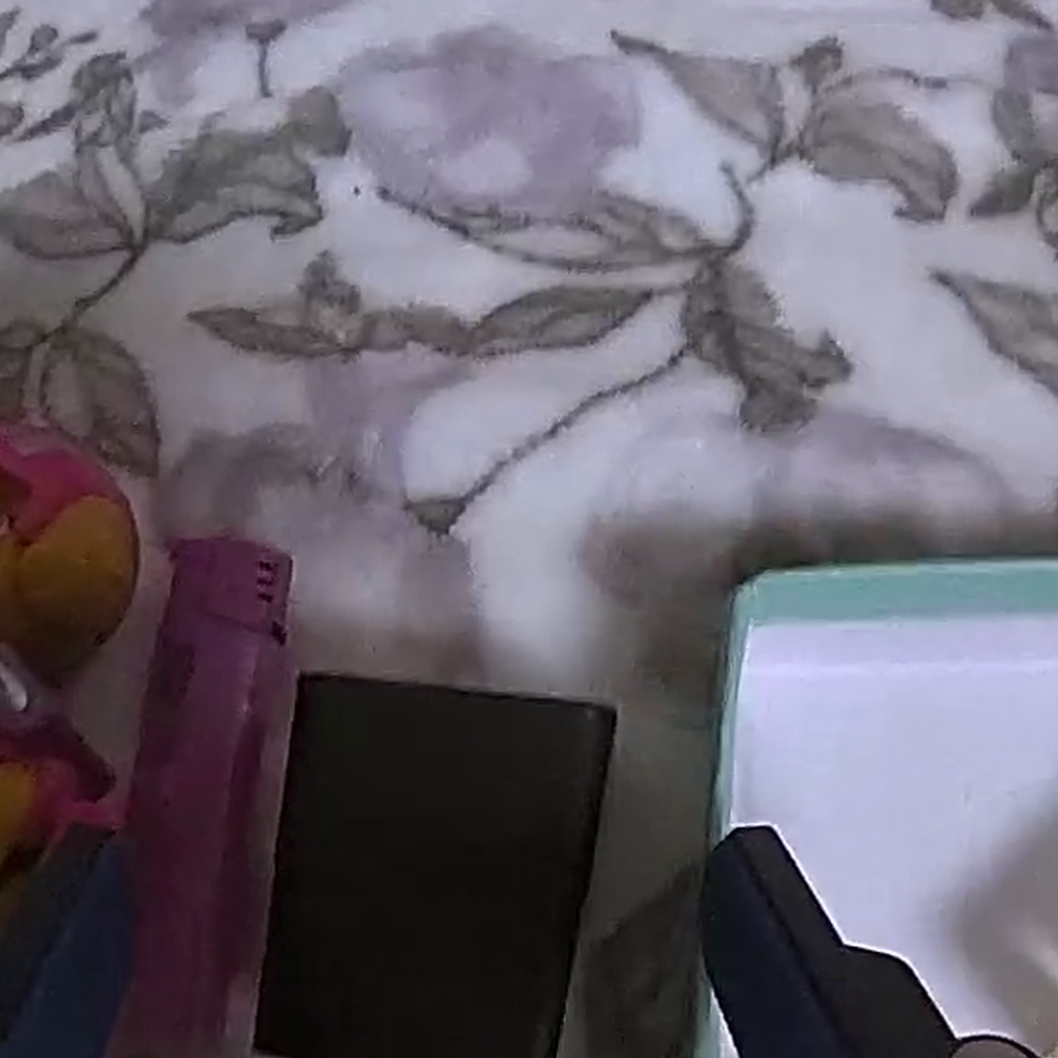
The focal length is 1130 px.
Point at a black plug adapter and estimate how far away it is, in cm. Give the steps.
Pixel: (436, 822)
Endpoints: (269, 911), (572, 954)
Apparent size = sqrt((572 - 269)^2 + (954 - 911)^2) = 306 px
Real size ≈ 3.8 cm
Depth = focal length * real size / apparent size = 1130 * 3.8 / 306 = 14.0 cm
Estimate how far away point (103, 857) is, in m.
0.105
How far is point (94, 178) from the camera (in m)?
0.221
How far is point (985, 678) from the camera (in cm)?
15.8
